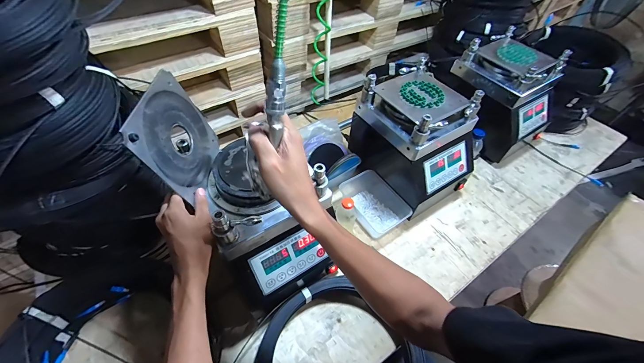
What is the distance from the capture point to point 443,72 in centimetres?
112.7

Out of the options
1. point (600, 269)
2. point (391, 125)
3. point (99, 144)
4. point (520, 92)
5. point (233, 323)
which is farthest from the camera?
point (600, 269)

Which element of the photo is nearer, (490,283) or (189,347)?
(189,347)

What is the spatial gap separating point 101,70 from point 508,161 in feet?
3.74

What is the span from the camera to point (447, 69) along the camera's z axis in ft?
3.63

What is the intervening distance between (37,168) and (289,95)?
2.683ft

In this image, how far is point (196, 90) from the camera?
0.96 meters

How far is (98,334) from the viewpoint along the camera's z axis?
1.789ft

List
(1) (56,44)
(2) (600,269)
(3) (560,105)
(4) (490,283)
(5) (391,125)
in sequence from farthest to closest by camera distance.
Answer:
(4) (490,283) → (3) (560,105) → (2) (600,269) → (5) (391,125) → (1) (56,44)

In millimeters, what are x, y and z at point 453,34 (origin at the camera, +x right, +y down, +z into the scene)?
(533, -597, 1108)

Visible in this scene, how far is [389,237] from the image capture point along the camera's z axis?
0.72 m

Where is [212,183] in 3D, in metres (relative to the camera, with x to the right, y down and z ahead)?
(-0.198, 0.004, 0.492)

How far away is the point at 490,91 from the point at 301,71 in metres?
0.64

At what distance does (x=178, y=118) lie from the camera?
455mm

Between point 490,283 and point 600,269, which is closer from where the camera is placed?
point 600,269

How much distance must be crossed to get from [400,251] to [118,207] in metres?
0.64

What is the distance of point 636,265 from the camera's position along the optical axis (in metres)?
0.86

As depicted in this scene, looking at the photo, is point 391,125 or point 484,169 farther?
point 484,169

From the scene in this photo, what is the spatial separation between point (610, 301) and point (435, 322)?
0.78 metres

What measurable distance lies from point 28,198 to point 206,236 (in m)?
0.34

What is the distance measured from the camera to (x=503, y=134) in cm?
84.6

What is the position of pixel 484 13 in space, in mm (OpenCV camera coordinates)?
(600, -623, 1010)

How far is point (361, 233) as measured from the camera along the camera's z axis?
28.33 inches
